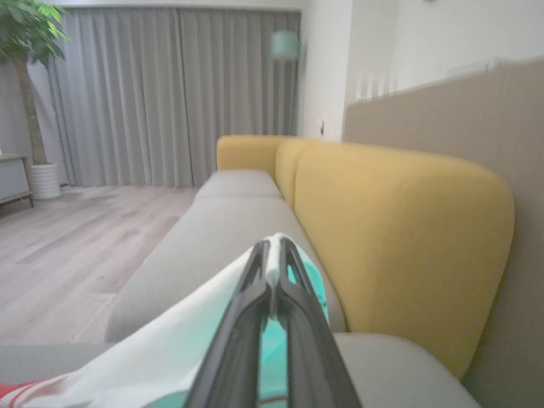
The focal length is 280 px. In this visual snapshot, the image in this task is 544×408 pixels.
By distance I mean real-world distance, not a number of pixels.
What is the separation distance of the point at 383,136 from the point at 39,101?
363.1cm

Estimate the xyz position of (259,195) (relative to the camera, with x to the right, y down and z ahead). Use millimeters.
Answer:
(-77, -51, 1687)

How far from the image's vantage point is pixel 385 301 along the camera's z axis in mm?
590

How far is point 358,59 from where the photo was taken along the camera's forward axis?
1.688m

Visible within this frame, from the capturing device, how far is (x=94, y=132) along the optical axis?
343.8 cm

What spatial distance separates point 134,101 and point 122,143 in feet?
1.731

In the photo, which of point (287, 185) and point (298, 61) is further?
point (298, 61)

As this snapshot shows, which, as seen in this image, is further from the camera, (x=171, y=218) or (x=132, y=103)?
(x=132, y=103)

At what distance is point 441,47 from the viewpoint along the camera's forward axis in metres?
1.261

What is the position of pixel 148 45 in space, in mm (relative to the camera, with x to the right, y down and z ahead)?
(-1407, -1803, 3277)

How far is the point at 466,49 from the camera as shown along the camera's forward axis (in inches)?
43.50

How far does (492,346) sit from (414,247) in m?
0.340

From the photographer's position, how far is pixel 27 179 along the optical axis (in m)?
2.497

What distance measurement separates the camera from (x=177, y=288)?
2.198 ft

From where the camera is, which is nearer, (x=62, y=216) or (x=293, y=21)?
(x=62, y=216)

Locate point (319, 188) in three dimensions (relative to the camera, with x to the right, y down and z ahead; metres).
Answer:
(0.176, -0.055, 1.051)

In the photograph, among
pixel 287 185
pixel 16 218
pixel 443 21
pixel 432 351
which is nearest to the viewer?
pixel 432 351

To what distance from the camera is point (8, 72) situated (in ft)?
8.726

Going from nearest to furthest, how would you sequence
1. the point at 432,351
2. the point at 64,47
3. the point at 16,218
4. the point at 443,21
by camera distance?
the point at 432,351
the point at 443,21
the point at 16,218
the point at 64,47

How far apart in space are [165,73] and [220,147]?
1.335m

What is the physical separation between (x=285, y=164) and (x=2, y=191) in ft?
7.559

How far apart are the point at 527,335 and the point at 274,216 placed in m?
0.903

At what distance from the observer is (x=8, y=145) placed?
8.585 feet
